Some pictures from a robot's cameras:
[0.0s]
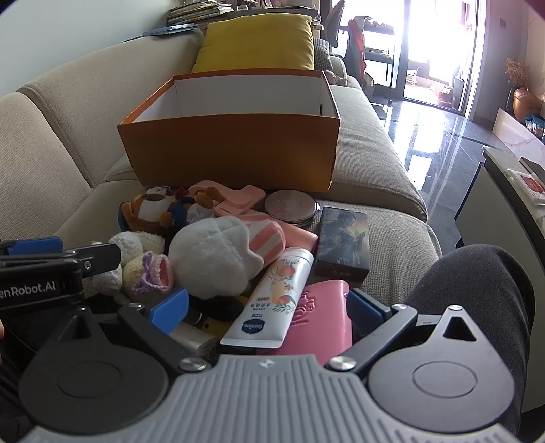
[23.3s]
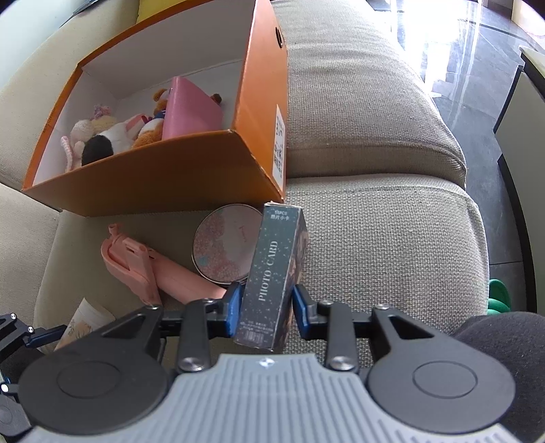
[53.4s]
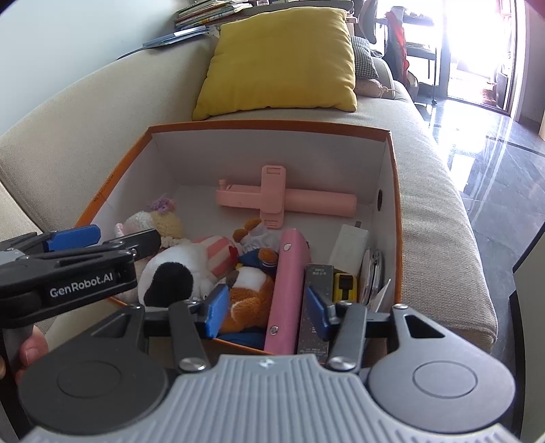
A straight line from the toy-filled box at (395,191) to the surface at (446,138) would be 154.1 cm long.
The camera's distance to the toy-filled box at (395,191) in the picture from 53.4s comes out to 18.9 cm.
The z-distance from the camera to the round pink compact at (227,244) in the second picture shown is 22.2 cm.
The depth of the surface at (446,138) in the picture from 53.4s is 123.0 cm.
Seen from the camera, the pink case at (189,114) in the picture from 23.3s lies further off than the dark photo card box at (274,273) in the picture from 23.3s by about 8.0 cm.
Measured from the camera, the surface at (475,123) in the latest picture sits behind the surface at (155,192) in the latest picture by 100.0 cm.
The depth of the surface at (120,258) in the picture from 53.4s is 13.6 cm.
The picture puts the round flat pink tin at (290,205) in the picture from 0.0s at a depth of 32.3 cm.
